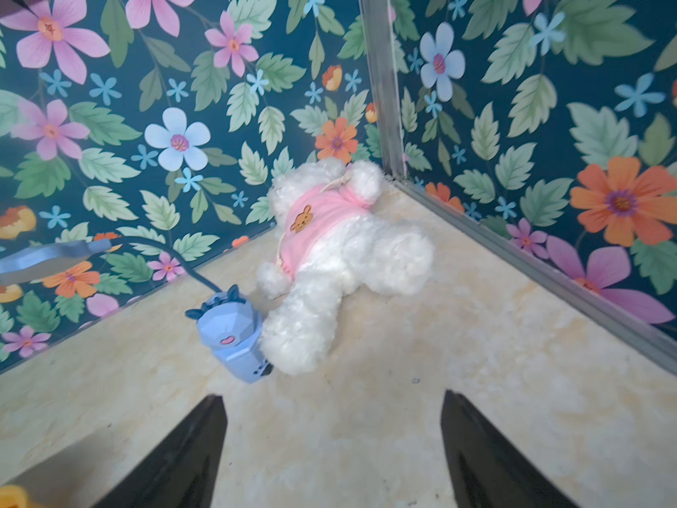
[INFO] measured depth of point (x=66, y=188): 0.38 m
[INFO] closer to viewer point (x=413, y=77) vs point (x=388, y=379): Point (x=388, y=379)
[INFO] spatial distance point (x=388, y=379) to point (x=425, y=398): 0.04 m
